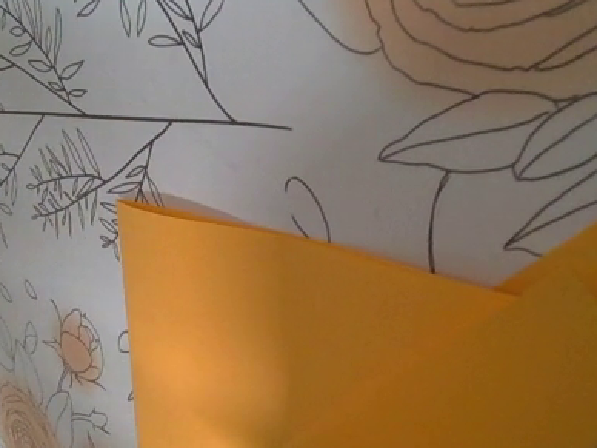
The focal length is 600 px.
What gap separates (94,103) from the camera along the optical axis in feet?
0.35

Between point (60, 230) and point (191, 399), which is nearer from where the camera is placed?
point (191, 399)

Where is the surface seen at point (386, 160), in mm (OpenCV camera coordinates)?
(10, -7, 70)

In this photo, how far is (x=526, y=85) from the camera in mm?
59

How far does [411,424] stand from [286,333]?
0.02m

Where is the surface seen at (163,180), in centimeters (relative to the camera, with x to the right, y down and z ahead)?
(-2.2, -0.7, 9.8)

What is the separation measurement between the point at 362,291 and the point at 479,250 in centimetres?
1.6

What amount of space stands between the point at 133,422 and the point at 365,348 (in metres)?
0.07

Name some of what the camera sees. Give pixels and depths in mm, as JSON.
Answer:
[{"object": "folded orange paper", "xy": [282, 356], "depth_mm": 86}]

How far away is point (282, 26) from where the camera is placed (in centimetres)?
7.6

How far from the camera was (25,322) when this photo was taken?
14.6 centimetres

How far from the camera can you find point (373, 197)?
0.237 feet

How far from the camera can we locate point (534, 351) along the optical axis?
0.06 metres

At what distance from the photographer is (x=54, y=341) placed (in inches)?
5.38

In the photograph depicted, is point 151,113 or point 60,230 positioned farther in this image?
point 60,230

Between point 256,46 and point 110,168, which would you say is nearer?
point 256,46

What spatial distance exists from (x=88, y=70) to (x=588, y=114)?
0.08 meters

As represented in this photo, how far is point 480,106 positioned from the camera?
0.06 metres
